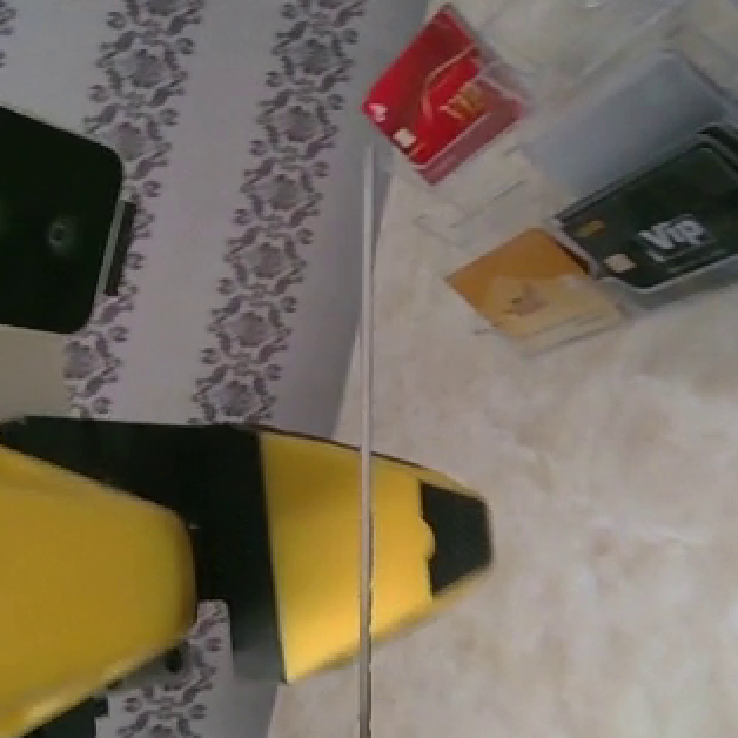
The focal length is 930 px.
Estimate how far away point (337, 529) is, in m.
0.205
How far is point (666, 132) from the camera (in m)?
0.326
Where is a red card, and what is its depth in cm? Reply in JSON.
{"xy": [443, 102], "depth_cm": 42.2}
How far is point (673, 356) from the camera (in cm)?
38.3
